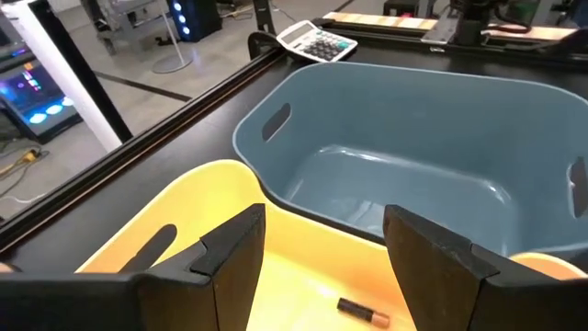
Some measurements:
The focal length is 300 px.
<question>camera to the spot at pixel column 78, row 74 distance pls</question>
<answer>65.6in</answer>
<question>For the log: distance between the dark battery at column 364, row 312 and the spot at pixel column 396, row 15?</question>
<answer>106.7in</answer>
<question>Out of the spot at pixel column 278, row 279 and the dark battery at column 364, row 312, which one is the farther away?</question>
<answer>The spot at pixel column 278, row 279</answer>
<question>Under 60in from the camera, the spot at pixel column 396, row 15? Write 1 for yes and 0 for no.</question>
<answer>0</answer>
